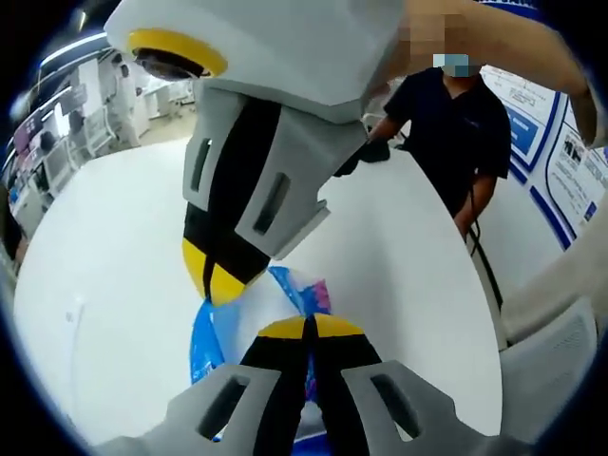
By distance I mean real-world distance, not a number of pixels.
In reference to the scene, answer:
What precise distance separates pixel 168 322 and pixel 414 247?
0.982ft

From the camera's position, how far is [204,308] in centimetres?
11.2

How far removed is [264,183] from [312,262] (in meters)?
0.151

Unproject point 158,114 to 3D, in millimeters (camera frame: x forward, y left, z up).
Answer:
(2780, 3203, 2338)

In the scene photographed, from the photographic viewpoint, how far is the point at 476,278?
0.207 m

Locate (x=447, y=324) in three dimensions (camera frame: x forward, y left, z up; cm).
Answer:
(16.6, -15.3, -11.0)

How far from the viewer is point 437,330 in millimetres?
163

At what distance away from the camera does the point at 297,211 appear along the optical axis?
7.3 centimetres

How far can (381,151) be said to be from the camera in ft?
1.258

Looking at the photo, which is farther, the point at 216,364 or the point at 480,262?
the point at 480,262

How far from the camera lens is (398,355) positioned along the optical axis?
0.482 feet

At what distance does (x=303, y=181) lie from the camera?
0.068 metres

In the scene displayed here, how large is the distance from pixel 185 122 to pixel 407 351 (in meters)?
3.921

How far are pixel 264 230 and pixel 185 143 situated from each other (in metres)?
0.463

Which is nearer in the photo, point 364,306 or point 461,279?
point 364,306

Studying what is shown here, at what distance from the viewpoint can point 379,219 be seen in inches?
10.43
